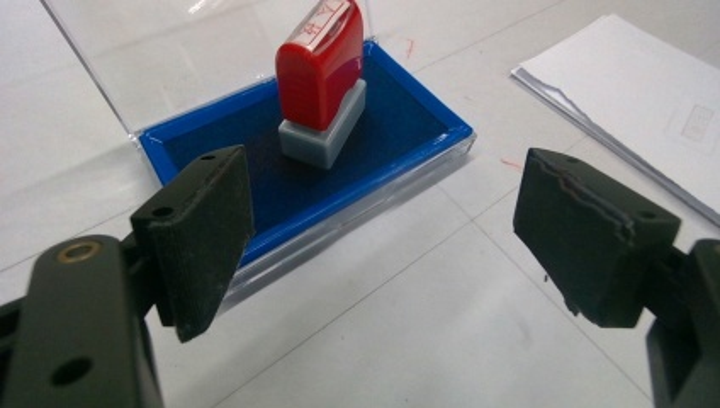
What is the distance between the camera and the red stamp near x=320, y=77? Report lengths in mm. Answer in a sentence. Its depth is about 129 millimeters.
Depth-wise, which is further back, point x=257, y=130 or point x=544, y=133? Tell me briefly. Point x=544, y=133, by depth.
Which is at a greater distance from the camera, point x=641, y=267 or point x=641, y=94? Answer in a sentence. Point x=641, y=94 is farther.
Tell me how far into the scene point x=301, y=247 sits, measured from the camera. Report lengths in mm. Answer in a sentence. Point x=301, y=247 sits about 155 millimeters away.
Relative to the camera, is point x=89, y=133 nearer than point x=454, y=310? Reply YES or NO. NO
How distant is the red stamp near x=320, y=77 from point x=301, y=247? Report lengths in mm. Tell me briefly. Roughly 68 millimeters in a straight line.
Please compute the straight-line distance between point x=641, y=94 and point x=544, y=133. Report lengths in mm. Tell me briefly. Just about 68 millimeters.
